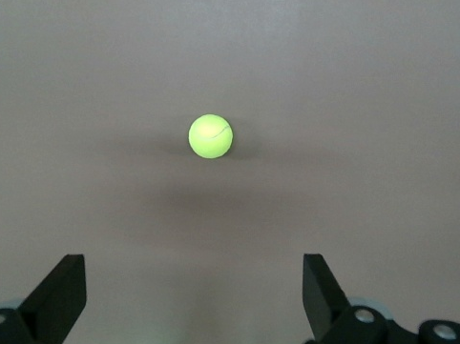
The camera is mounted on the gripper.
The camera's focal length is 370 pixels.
What's the tennis ball at column 210, row 134's width?
A. 6.4 centimetres
B. 11.9 centimetres
=> A.
What distance separates the tennis ball at column 210, row 134 from the camera?
A. 53.0 centimetres
B. 28.3 centimetres
=> A.
